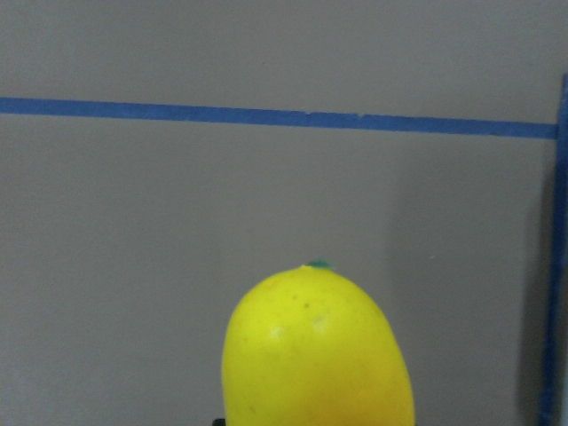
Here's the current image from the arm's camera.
Question: How far off is the spot at pixel (x=408, y=370) from whoever took this picture? Tell me briefly.
Answer: About 26.3 cm.

Question: The spot at pixel (x=186, y=112) — depth? Answer in a sentence.
Answer: It's about 26.3 cm away.

Question: From this vantage point, how far off is the spot at pixel (x=456, y=389)? Answer in a sentence.
Answer: It's about 26.5 cm away.

